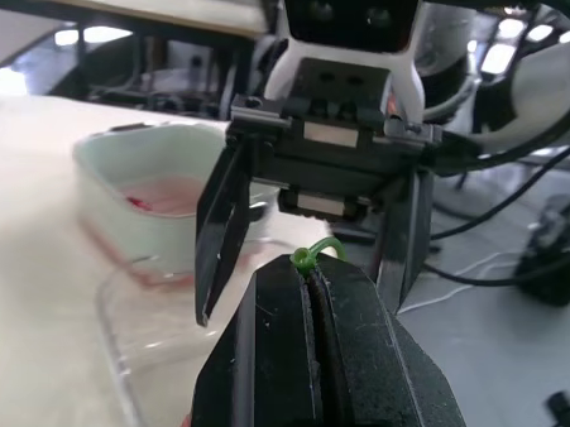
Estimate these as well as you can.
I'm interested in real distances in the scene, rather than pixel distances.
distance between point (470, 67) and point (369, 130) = 18 centimetres.
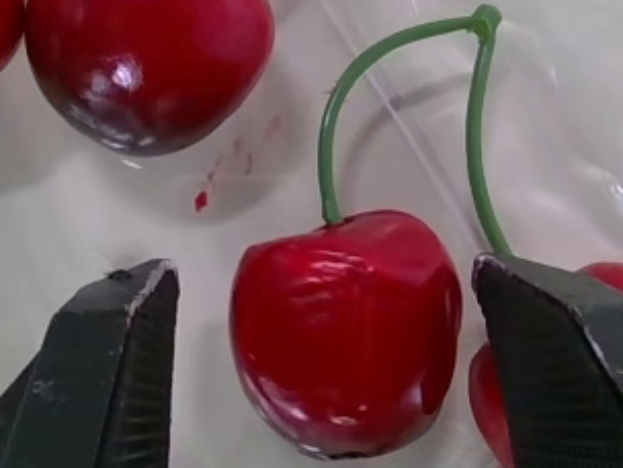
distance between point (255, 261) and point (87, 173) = 3 centimetres.
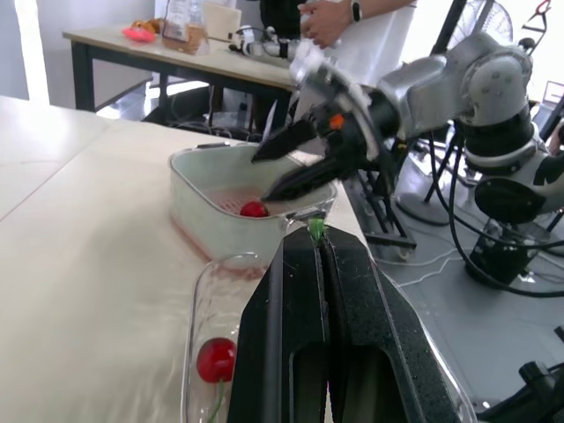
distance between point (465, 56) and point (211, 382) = 31 centimetres.
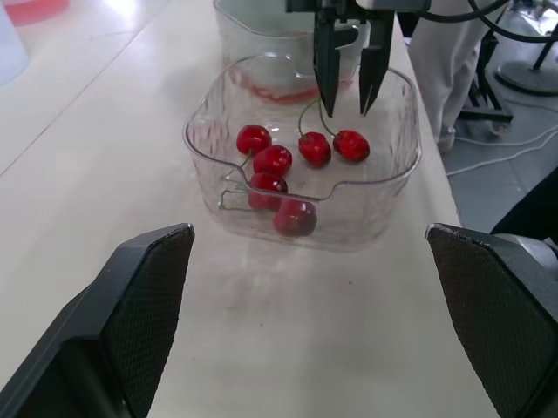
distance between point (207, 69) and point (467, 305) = 42 centimetres.
